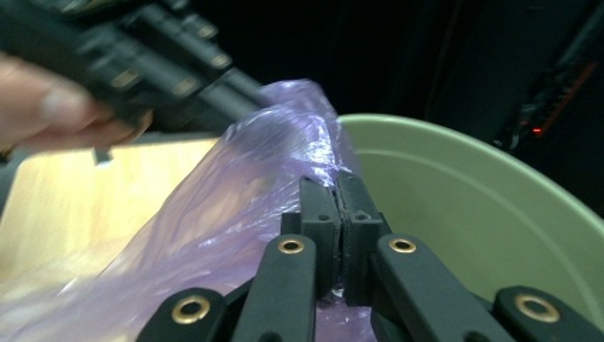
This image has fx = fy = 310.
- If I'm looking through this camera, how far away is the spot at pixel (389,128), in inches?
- 10.1 inches
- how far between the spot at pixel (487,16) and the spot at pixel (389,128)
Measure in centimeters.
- 134.9 centimeters
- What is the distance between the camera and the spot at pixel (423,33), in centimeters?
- 132.7 centimeters
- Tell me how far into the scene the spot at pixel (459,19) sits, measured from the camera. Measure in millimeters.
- 1267 millimeters
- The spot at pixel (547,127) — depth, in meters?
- 1.693 meters
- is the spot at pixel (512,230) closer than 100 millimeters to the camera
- no
